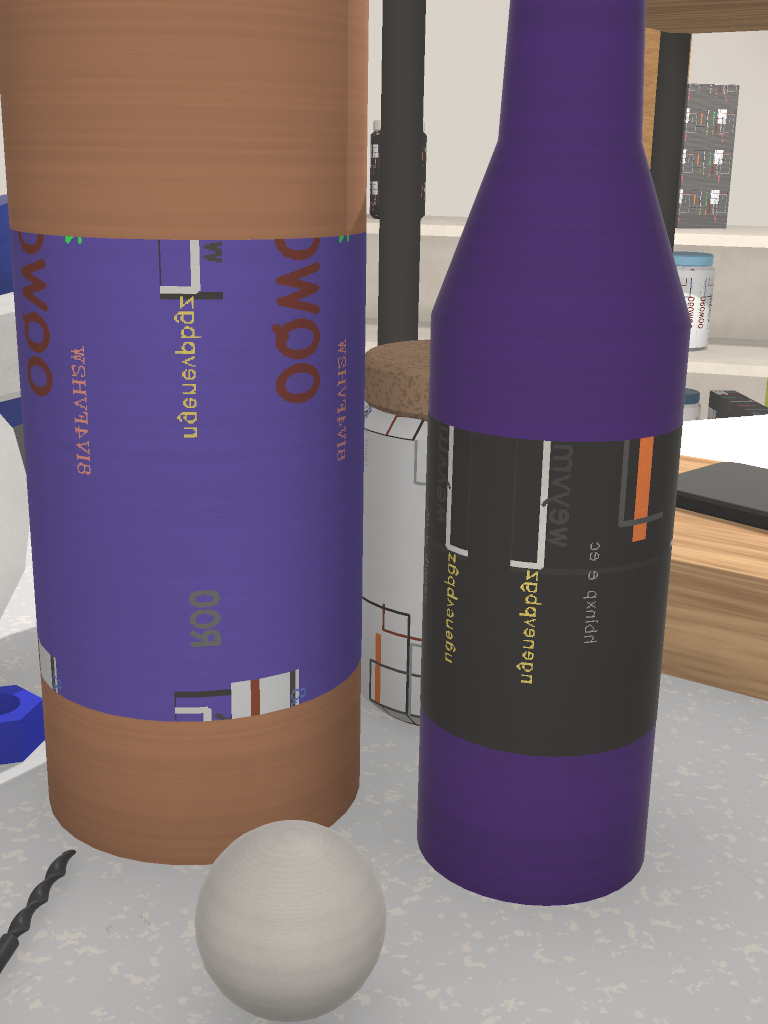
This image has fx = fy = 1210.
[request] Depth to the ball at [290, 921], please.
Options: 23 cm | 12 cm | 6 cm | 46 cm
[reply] 23 cm
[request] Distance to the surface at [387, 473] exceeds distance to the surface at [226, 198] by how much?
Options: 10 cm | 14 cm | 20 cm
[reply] 10 cm
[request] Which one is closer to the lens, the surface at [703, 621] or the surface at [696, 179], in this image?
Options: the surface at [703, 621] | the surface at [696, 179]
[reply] the surface at [703, 621]
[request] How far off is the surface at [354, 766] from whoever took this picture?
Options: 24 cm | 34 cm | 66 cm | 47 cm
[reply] 34 cm
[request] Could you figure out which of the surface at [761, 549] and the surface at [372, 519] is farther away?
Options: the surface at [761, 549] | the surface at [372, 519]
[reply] the surface at [761, 549]
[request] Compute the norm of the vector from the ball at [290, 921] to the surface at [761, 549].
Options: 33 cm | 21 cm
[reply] 33 cm
